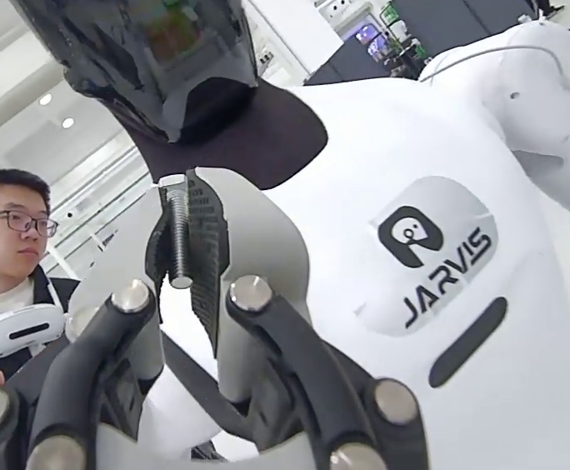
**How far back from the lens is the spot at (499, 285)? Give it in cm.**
approximately 25.0 cm

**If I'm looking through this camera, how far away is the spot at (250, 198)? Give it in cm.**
approximately 11.0 cm

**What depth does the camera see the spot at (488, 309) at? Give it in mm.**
approximately 254 mm

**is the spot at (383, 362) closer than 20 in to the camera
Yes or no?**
yes

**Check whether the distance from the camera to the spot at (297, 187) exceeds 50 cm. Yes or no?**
no

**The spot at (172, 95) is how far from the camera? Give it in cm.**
approximately 28.1 cm

